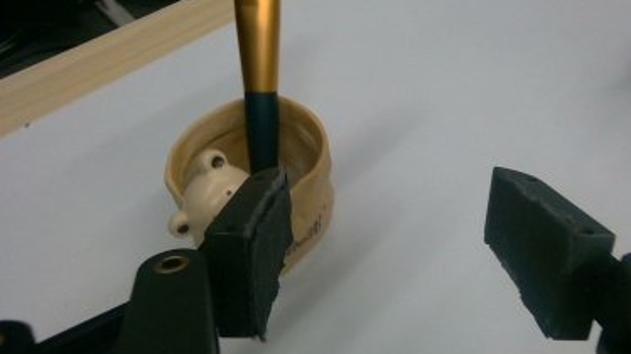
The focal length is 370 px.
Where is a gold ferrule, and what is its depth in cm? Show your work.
Pixel: (257, 2)
Opposite edges: (238, 40), (279, 40)
Size in pixels = 279 - 238 = 41 px
Actual size ≈ 1.9 cm
Depth = focal length * actual size / size in pixels = 370 * 1.9 / 41 = 17.1 cm
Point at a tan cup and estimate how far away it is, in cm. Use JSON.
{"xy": [216, 132], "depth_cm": 19.8}
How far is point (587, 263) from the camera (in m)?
0.07
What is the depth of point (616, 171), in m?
0.28
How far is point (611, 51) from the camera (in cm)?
36.0
